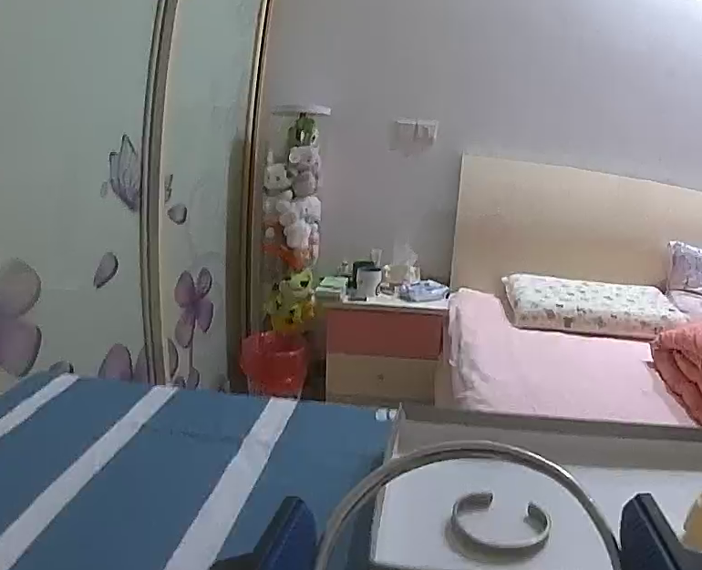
**Is the spot at [676, 106] nearer the camera than the spot at [172, 25], or is it the reverse? Use a full sentence.**
Between the spot at [676, 106] and the spot at [172, 25], the one more in the foreground is the spot at [172, 25].

**Now determine: the spot at [63, 48] or the spot at [405, 35], which is farther from the camera? Use a full sentence.**
Seen from the camera, of the spot at [63, 48] and the spot at [405, 35] the further one is the spot at [405, 35].

**Range to the spot at [701, 220] in cm? Use a full sentence.**
Relative to the camera, the spot at [701, 220] sits at a depth of 205 centimeters.

